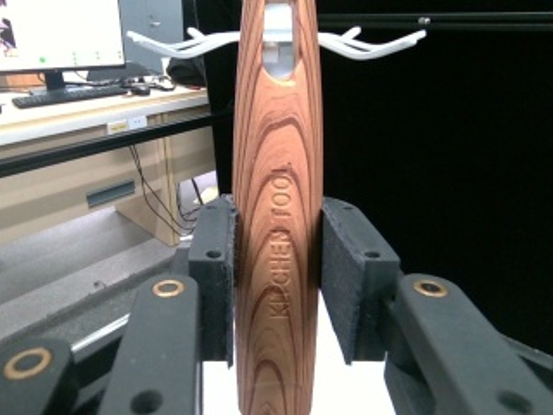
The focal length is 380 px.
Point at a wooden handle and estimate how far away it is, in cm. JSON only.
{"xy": [279, 127], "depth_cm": 9.4}
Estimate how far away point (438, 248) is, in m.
1.143
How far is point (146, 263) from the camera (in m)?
1.759
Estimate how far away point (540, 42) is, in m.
0.819
